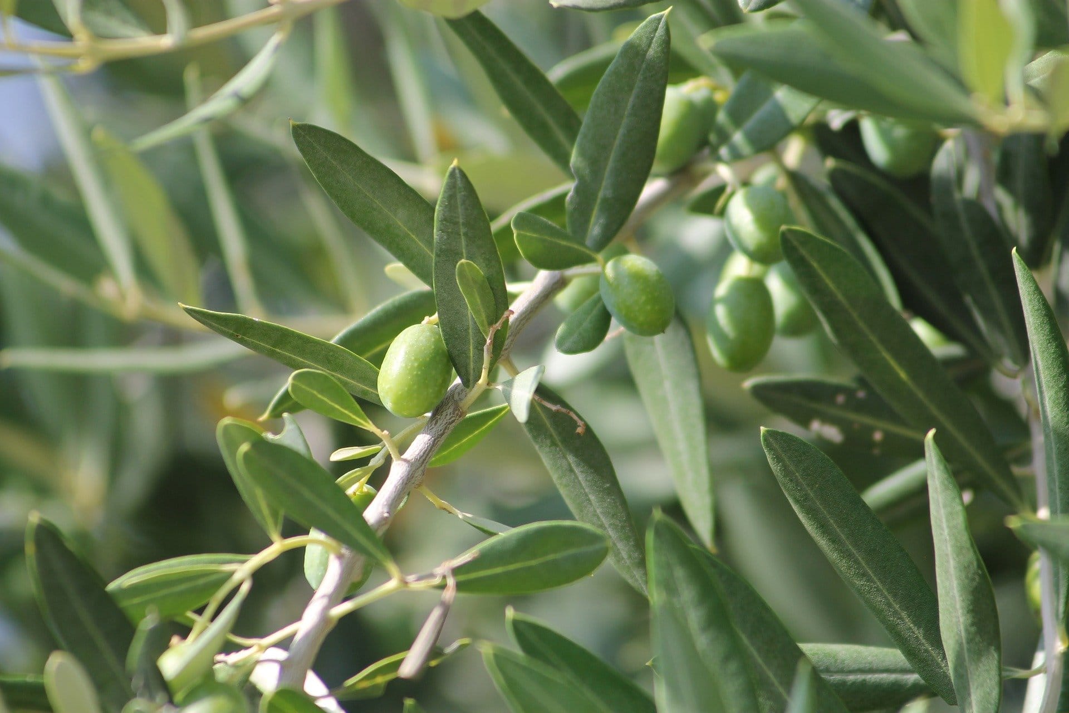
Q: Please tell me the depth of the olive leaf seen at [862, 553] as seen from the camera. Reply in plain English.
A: The photo places the olive leaf seen at [862, 553] at a depth of 226 millimetres.
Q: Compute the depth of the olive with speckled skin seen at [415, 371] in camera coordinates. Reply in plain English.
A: The distance from the camera to the olive with speckled skin seen at [415, 371] comes out to 217 millimetres.
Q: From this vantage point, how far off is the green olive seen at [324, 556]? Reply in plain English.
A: The green olive seen at [324, 556] lies at roughly 228 millimetres from the camera.
